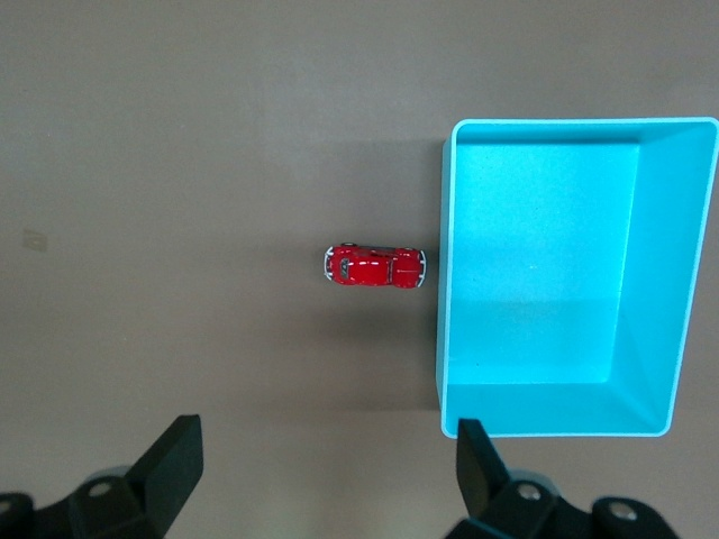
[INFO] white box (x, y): Not in view.
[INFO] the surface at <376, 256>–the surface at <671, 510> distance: 21 inches.
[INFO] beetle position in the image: <375, 265>
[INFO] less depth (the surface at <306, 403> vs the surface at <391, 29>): The surface at <391, 29>.
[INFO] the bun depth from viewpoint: Not found.
